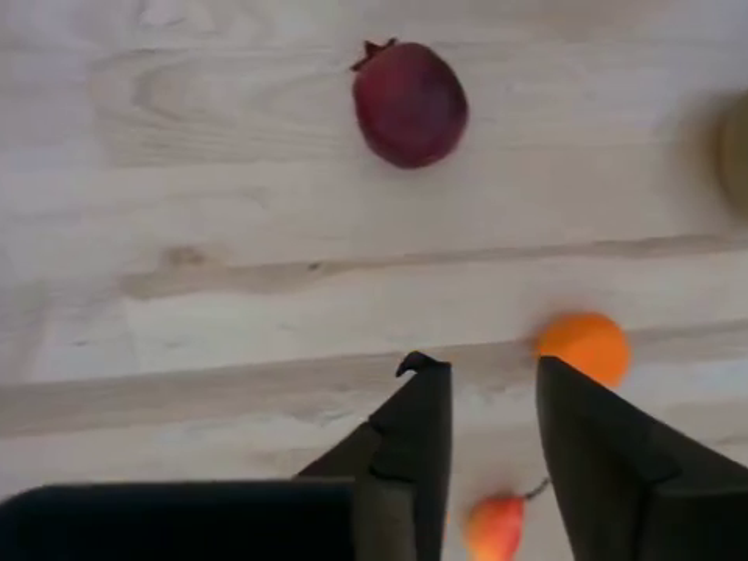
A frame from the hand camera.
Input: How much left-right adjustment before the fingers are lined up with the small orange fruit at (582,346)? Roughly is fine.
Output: right 5 cm
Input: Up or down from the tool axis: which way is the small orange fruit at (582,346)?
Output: down
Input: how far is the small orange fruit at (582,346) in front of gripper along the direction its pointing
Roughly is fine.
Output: about 11 cm
